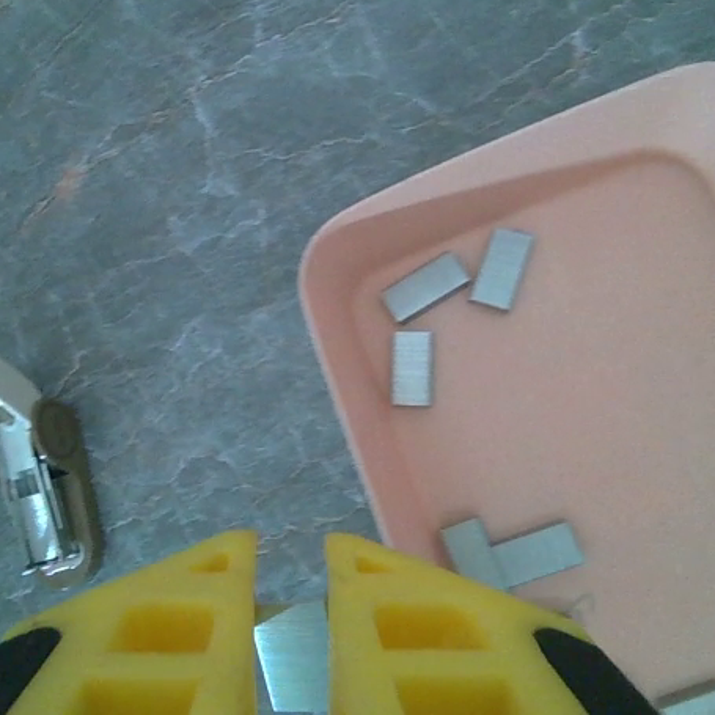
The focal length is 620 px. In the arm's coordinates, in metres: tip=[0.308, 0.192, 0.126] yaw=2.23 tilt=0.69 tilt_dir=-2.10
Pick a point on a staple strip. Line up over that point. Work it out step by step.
Staple strip: at (293, 663)
Spot straight below the gripper: (373, 514)
Offset right in the picture ≈ -0.001 m
Offset up in the picture ≈ -0.016 m
Picture right, in the arm's axes = (cos(yaw), sin(yaw)) = (cos(2.23), sin(2.23)) = (-0.612, 0.790)
Picture up, in the arm's axes = (-sin(yaw), cos(yaw)) = (-0.790, -0.612)
Move = offset right × picture right + offset up × picture up = -0.001 × (-0.612, 0.790) + (-0.016) × (-0.790, -0.612) = (0.013, 0.009) m
New position = tip + move = (0.308, 0.192) + (0.013, 0.009) = (0.321, 0.201) m
Length of the move = √(0.013² + 0.009²) = 0.016 m
Lined up to begin with (within 0.02 m)? 0.016 < 0.02, so yes
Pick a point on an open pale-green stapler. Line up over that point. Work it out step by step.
Open pale-green stapler: at (33, 500)
Spot straight below the gripper: (373, 514)
Offset right in the picture ≈ -0.122 m
Offset up in the picture ≈ -0.002 m
Picture right, in the arm's axes = (cos(yaw), sin(yaw)) = (cos(2.23), sin(2.23)) = (-0.612, 0.790)
Picture up, in the arm's axes = (-sin(yaw), cos(yaw)) = (-0.790, -0.612)
Move = offset right × picture right + offset up × picture up = -0.122 × (-0.612, 0.790) + (-0.002) × (-0.790, -0.612) = (0.076, -0.095) m
New position = tip + move = (0.308, 0.192) + (0.076, -0.095) = (0.384, 0.097) m
Length of the move = √(0.076² + (-0.095)²) = 0.122 m
Lined up to begin with (within 0.02 m)? 0.122 ≥ 0.02, so no
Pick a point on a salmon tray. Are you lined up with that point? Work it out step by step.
Salmon tray: at (337, 299)
Spot straight below the gripper: (373, 514)
Offset right in the picture ≈ -0.014 m
Offset up in the picture ≈ 0.063 m
Picture right, in the arm's axes = (cos(yaw), sin(yaw)) = (cos(2.23), sin(2.23)) = (-0.612, 0.790)
Picture up, in the arm's axes = (-sin(yaw), cos(yaw)) = (-0.790, -0.612)
Move = offset right × picture right + offset up × picture up = -0.014 × (-0.612, 0.790) + 0.063 × (-0.790, -0.612) = (-0.041, -0.050) m
New position = tip + move = (0.308, 0.192) + (-0.041, -0.050) = (0.267, 0.142) m
Length of the move = √((-0.041)² + (-0.050)²) = 0.065 m
Lined up (within 0.02 m)? 0.065 ≥ 0.02, so no
